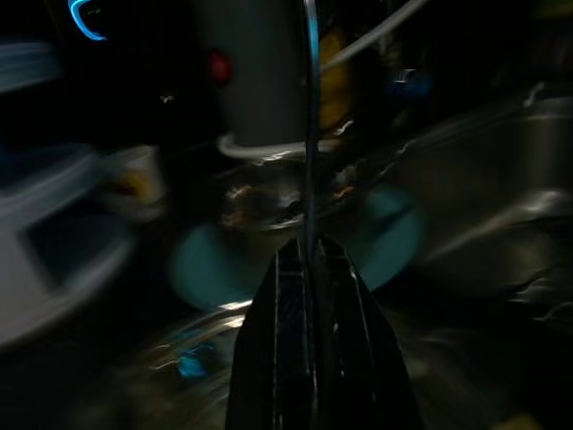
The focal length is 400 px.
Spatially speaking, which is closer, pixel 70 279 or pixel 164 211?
pixel 70 279

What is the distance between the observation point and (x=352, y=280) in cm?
8.5

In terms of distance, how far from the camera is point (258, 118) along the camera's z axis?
1.657ft

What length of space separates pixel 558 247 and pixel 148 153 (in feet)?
2.01

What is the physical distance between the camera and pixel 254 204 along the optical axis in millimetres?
360

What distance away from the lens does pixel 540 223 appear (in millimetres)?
672

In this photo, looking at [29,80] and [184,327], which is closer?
[184,327]

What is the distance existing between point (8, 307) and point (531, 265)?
648mm

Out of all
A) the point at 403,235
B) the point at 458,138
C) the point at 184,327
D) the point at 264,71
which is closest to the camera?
the point at 184,327

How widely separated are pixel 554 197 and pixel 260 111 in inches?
20.50

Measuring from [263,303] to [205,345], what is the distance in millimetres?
148

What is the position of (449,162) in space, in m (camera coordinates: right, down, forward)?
(0.250, -0.081, 0.614)

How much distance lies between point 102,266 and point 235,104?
253 millimetres

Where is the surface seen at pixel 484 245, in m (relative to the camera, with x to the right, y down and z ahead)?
(0.318, 0.049, 0.648)

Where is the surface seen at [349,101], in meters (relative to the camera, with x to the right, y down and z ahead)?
(0.099, -0.179, 0.625)

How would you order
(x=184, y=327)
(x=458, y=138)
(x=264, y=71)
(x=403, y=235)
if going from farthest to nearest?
(x=458, y=138)
(x=264, y=71)
(x=403, y=235)
(x=184, y=327)

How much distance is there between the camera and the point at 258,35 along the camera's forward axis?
466mm

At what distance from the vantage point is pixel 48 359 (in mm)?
318

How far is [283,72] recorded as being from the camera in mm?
492

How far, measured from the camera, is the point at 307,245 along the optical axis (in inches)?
4.15

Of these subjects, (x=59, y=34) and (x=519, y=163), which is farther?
(x=519, y=163)

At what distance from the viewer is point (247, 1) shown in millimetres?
450

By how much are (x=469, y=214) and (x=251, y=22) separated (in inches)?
18.01
